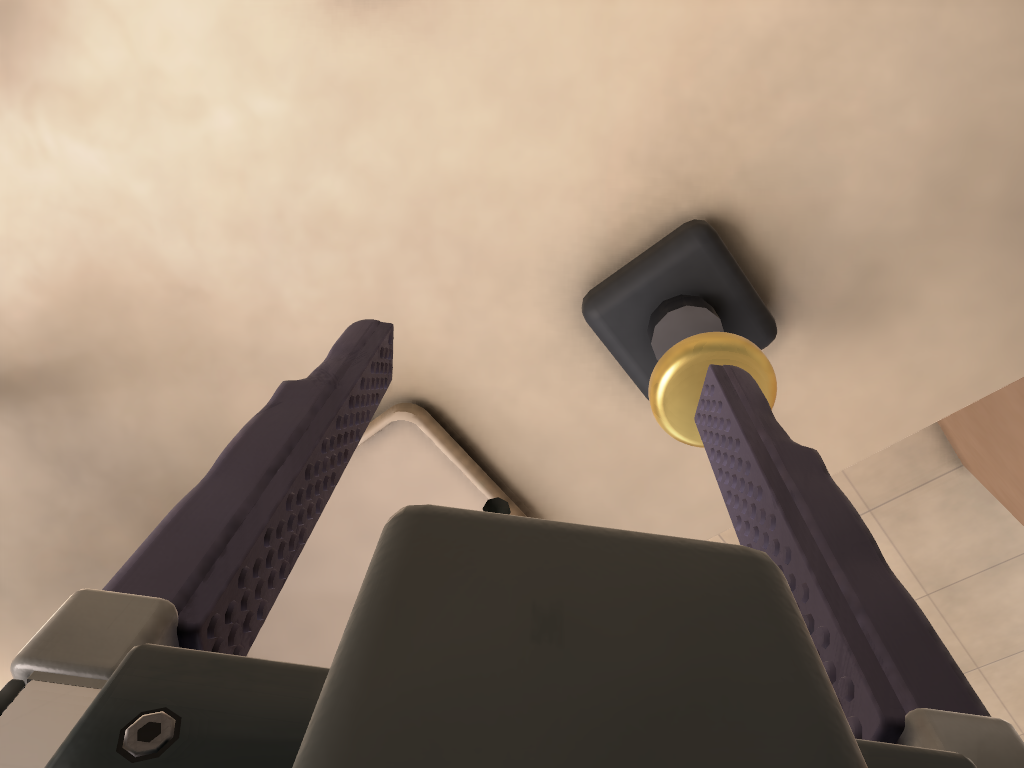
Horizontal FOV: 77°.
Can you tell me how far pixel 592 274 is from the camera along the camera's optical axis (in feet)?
0.900

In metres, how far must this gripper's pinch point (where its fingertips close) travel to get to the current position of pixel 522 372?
0.129

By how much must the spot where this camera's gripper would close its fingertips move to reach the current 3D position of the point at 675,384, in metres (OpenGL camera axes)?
(0.043, -0.003, -0.034)

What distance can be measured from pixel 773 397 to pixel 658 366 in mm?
37

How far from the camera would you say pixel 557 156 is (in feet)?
0.832

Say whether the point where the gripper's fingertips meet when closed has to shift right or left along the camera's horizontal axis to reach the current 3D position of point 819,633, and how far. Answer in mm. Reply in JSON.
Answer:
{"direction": "right", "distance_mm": 34}

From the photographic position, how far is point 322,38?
24.1cm

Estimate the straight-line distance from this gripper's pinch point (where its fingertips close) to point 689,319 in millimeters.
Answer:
98

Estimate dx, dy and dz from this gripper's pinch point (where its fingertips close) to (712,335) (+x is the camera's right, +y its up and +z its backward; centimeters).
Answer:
(5.3, 1.2, -3.1)

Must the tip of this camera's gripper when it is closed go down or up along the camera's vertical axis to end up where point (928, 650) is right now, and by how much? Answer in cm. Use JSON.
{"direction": "down", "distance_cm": 3.8}

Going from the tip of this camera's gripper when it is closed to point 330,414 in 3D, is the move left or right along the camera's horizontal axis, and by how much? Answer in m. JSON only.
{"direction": "left", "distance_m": 0.044}

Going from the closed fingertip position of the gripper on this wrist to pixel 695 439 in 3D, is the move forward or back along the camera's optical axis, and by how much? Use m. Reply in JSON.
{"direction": "forward", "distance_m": 0.043}

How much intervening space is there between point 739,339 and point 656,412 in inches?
1.35

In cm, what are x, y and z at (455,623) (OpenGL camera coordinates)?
(-0.4, -1.5, -4.0)

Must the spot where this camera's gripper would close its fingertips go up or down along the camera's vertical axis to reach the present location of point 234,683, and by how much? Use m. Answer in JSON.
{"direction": "down", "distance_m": 0.031}

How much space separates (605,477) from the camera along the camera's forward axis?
32.1cm

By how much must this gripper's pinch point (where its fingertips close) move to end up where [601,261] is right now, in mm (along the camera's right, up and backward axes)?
(29, 49, -103)

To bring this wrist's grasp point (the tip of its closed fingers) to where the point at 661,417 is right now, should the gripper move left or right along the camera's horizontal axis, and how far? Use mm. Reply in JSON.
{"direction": "right", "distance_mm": 40}

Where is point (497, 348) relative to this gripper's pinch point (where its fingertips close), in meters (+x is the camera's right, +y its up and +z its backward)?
(-0.016, 0.013, -0.125)

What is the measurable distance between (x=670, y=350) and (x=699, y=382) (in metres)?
0.014
